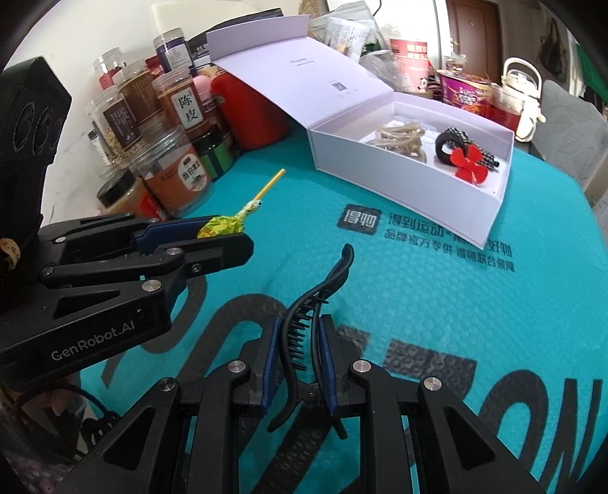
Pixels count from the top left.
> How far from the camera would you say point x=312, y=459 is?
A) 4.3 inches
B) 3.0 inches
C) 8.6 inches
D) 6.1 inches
A) 4.3 inches
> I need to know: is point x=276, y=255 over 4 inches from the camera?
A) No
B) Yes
B) Yes
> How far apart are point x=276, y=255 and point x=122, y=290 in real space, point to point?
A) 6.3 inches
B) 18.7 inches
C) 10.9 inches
A) 6.3 inches
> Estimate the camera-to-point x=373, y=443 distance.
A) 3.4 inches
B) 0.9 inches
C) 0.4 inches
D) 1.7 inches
D) 1.7 inches
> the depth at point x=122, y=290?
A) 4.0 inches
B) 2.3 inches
B) 2.3 inches
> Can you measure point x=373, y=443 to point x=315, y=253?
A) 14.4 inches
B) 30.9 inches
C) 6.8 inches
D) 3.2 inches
C) 6.8 inches
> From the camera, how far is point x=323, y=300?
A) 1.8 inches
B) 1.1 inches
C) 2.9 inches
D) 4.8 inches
D) 4.8 inches
